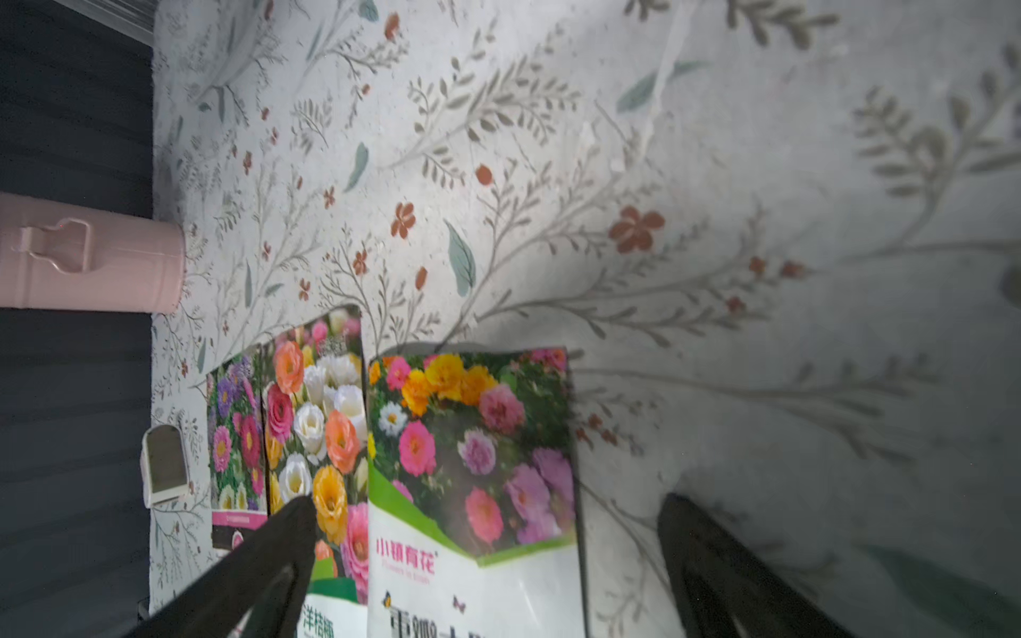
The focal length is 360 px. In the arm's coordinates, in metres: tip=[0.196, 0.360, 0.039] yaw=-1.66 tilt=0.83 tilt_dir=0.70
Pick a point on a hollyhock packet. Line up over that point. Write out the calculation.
Hollyhock packet: at (473, 530)
Going straight down, the gripper lands at: (545, 486)
Gap right in the picture ≈ -0.029 m
Gap up in the picture ≈ -0.021 m
Picture right, in the arm's axes = (cos(yaw), sin(yaw)) = (cos(-1.66), sin(-1.66)) = (-0.089, -0.996)
Picture up, in the arm's axes = (-sin(yaw), cos(yaw)) = (0.996, -0.089)
Move = gap right × picture right + gap up × picture up = -0.029 × (-0.089, -0.996) + (-0.021) × (0.996, -0.089) = (-0.018, 0.031) m
Target = tip + move = (0.196, 0.360) + (-0.018, 0.031) = (0.178, 0.391) m
Distance to move = √((-0.018)² + 0.031²) = 0.036 m
Already lined up (within 0.02 m)? 0.036 ≥ 0.02, so no
